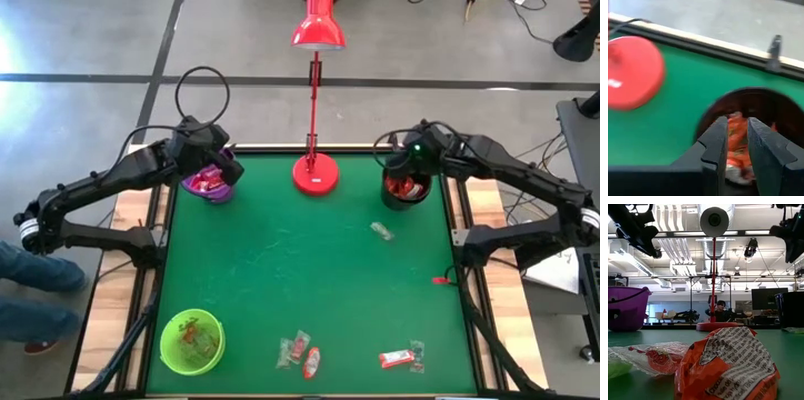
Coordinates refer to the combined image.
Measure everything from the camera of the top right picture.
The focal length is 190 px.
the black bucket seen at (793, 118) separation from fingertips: 0.161m
